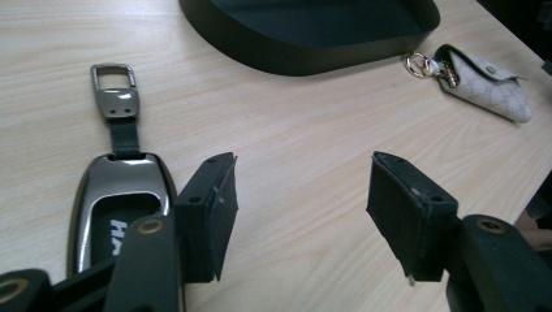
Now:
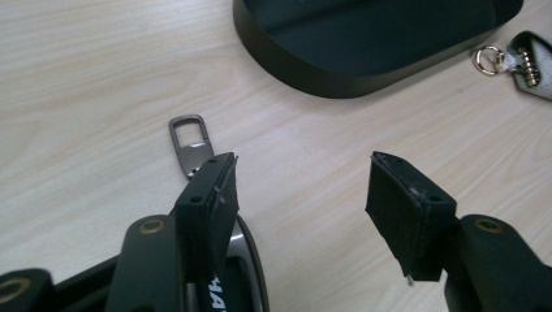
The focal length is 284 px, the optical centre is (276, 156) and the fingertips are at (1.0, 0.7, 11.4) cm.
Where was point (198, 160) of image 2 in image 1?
[120, 105]
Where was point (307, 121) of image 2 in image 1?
[247, 89]
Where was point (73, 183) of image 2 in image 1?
out of view
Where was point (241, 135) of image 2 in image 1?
[174, 92]
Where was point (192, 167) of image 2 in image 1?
[110, 108]
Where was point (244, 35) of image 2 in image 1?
[188, 9]
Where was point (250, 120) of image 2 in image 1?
[186, 80]
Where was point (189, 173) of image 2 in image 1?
[108, 116]
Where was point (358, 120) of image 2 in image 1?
[299, 95]
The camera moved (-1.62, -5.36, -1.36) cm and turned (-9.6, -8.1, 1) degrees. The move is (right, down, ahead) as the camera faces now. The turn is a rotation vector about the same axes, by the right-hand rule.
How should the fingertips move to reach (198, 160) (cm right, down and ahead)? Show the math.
Match in image 1: (120, 105)
Lens distortion: small
Without the rotation = (120, 105) rotated by (9.6, 8.1, -1) degrees = (162, 61)
Parallax in y = 61 − 160 = -99 px
Pixels from centre = 61 − 156 = -95 px
Depth = (focal length × move down − pixels from centre × move ahead) ÷ parallax = (284 × (-5.36) − (-95) × (-1.36)) ÷ (-99) = (-1522.24 − 129.2) ÷ (-99) = -1651.44 ÷ (-99) = 16.7 cm
Right of the camera = (x − centre x) × depth ÷ focal length = (198 − 276) × 16.7 ÷ 284 = -4.6 cm
Down from the camera = (y − centre y) × depth ÷ focal length = (160 − 156) × 16.7 ÷ 284 = 0.2 cm
From the fingertips = (right, down, depth) − fingertips = (-4.6, 0.2, 16.7) − (1.0, 0.7, 11.4) = (-5.6, -0.5, 5.3) cm
Would the fingertips close on that exact spot? no
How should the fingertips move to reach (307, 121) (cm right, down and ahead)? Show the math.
Match in image 1: (247, 89)
Lens distortion: small
Without the rotation = (247, 89) rotated by (9.6, 8.1, -1) degrees = (285, 37)
Parallax in y = 37 − 121 = -84 px
Pixels from centre = 37 − 156 = -119 px
Depth = (focal length × move down − pixels from centre × move ahead) ÷ parallax = (284 × (-5.36) − (-119) × (-1.36)) ÷ (-84) = (-1522.24 − 161.84) ÷ (-84) = -1684.08 ÷ (-84) = 20.0 cm
Right of the camera = (x − centre x) × depth ÷ focal length = (307 − 276) × 20.0 ÷ 284 = 2.2 cm
Down from the camera = (y − centre y) × depth ÷ focal length = (121 − 156) × 20.0 ÷ 284 = -2.5 cm
From the fingertips = (right, down, depth) − fingertips = (2.2, -2.5, 20.0) − (1.0, 0.7, 11.4) = (1.2, -3.2, 8.6) cm
Would the fingertips close on that exact spot? no
